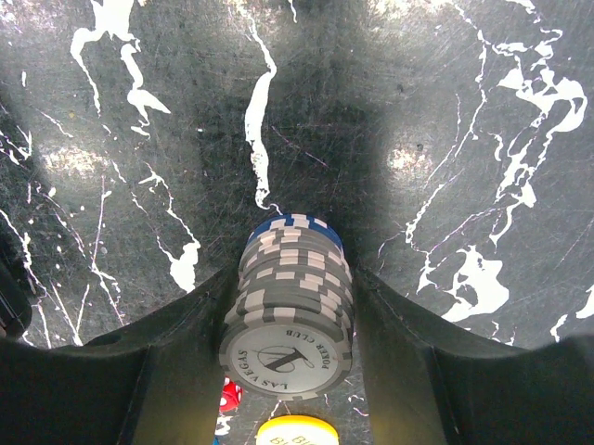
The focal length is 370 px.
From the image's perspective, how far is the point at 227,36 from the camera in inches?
4.21

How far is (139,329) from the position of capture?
0.082 meters

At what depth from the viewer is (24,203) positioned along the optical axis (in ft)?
0.463

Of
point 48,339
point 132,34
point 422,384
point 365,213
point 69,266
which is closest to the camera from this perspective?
point 422,384

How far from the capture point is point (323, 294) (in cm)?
10.6

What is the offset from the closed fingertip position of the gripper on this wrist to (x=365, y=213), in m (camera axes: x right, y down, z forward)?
(0.027, -0.024, -0.012)

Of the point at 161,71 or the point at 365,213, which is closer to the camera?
the point at 161,71

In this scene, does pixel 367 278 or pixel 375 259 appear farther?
pixel 375 259

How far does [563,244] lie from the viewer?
0.141 m

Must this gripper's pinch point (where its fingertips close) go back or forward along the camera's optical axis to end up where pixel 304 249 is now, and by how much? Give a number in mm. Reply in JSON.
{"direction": "back", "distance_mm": 30}

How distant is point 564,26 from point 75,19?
5.55 inches

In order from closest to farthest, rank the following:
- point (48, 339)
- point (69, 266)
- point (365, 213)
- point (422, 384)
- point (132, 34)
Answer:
1. point (422, 384)
2. point (132, 34)
3. point (365, 213)
4. point (69, 266)
5. point (48, 339)

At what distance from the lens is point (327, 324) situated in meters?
0.100

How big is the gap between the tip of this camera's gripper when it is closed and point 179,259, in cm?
4.8

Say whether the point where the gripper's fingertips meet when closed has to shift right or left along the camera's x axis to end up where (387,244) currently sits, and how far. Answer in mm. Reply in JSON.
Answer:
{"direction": "right", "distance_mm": 37}

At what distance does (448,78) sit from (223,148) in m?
0.076

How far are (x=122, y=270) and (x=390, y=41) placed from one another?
0.448 feet

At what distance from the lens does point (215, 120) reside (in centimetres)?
12.0

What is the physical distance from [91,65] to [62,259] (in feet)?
0.281

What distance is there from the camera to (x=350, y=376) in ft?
0.624

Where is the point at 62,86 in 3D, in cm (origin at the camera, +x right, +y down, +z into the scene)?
(-7.6, -4.5, 11.6)

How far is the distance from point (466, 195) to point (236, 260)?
0.304ft

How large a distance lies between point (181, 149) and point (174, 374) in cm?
7.9

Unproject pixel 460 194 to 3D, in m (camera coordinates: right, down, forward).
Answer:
(0.059, -0.012, 0.131)

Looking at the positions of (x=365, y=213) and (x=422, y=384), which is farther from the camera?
(x=365, y=213)

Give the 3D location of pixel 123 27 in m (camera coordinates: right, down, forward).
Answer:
(-0.051, -0.059, 0.107)

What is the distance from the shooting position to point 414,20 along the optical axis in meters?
0.103
